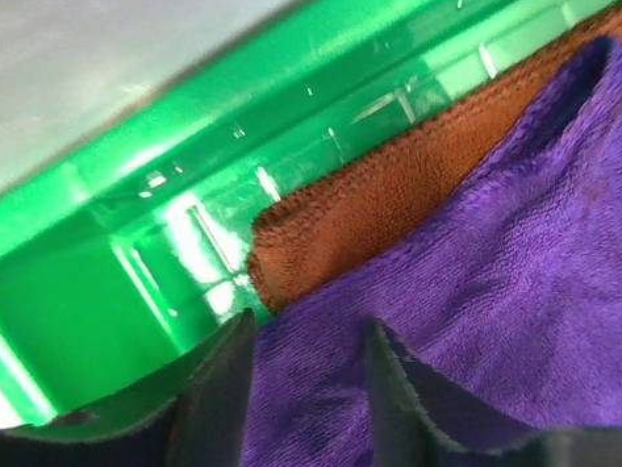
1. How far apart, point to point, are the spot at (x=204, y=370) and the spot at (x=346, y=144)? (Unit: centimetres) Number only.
8.9
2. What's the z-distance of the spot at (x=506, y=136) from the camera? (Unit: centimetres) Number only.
14.5
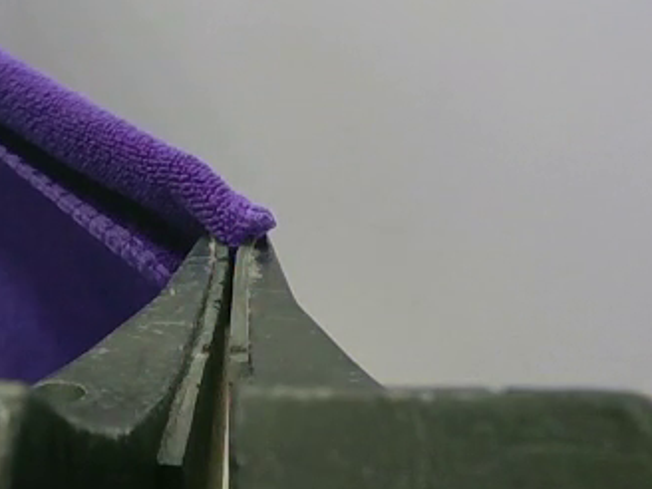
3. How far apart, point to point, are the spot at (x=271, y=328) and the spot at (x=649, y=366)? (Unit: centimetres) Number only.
67.4
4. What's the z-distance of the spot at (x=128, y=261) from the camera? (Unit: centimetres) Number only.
16.1
